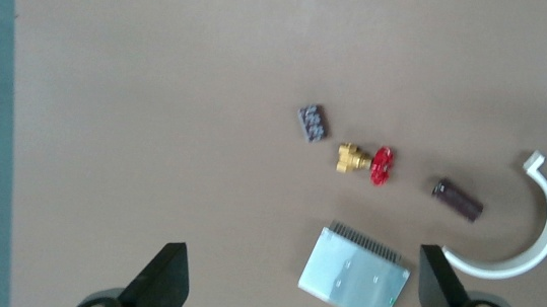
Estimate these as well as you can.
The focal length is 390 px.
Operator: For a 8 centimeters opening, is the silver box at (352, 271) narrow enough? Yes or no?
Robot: No
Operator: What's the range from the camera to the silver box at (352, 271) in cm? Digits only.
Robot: 53.8
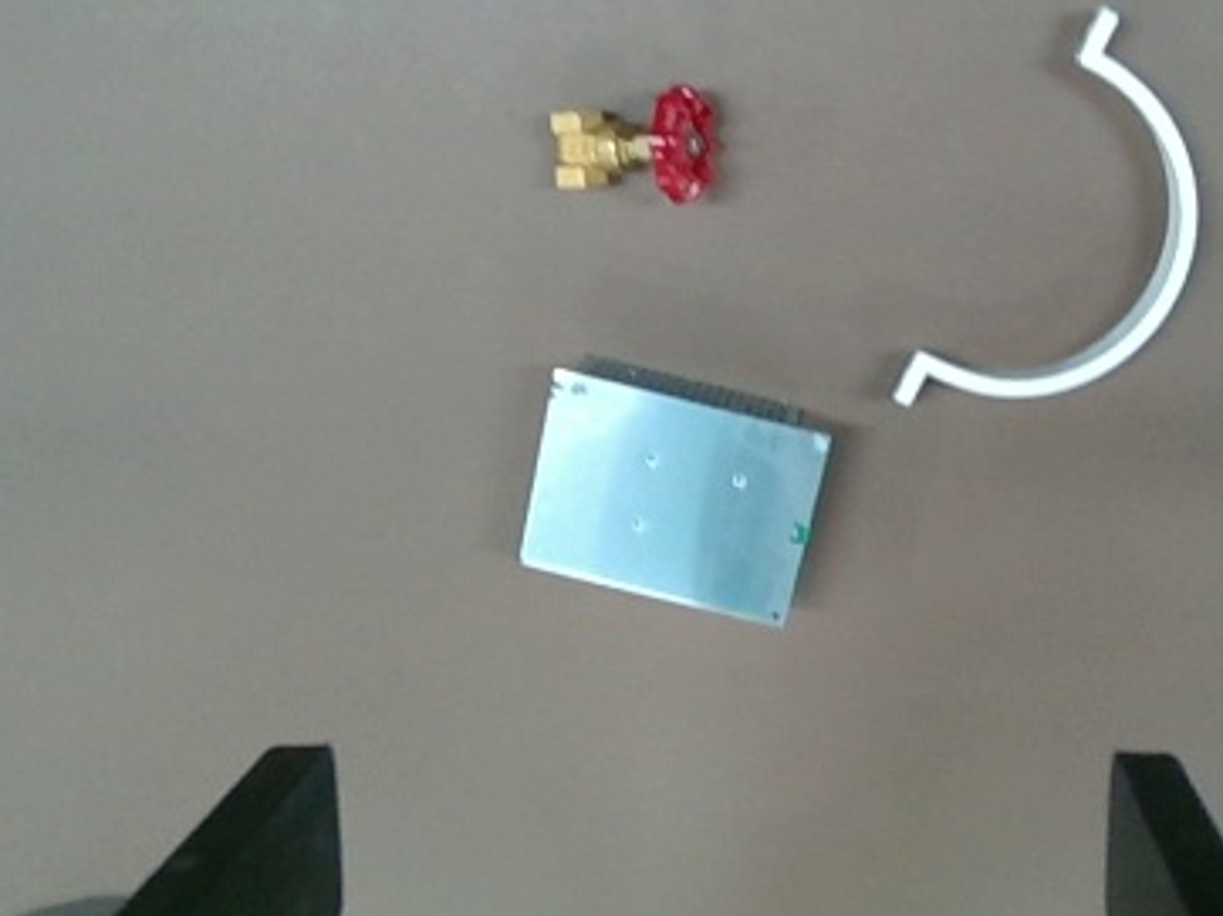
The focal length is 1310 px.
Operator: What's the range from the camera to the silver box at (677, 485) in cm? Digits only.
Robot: 60.7
